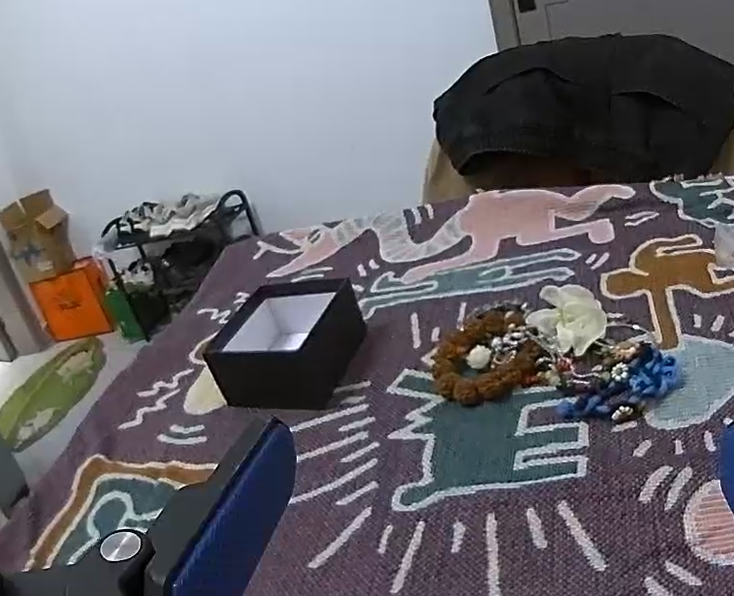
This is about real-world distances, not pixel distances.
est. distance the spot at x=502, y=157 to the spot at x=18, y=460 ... 2.1 m
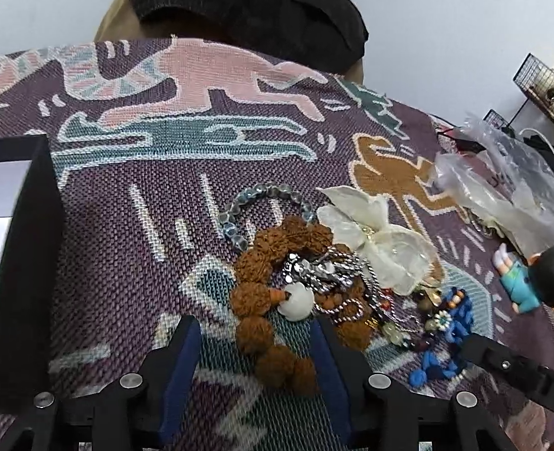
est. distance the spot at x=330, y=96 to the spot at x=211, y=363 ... 0.3 m
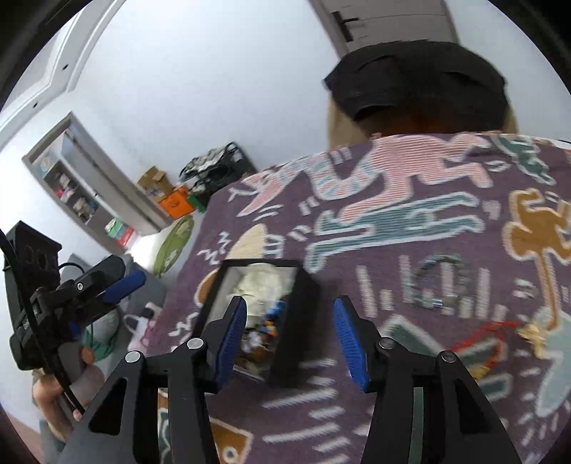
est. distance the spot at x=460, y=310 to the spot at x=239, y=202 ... 0.4 m
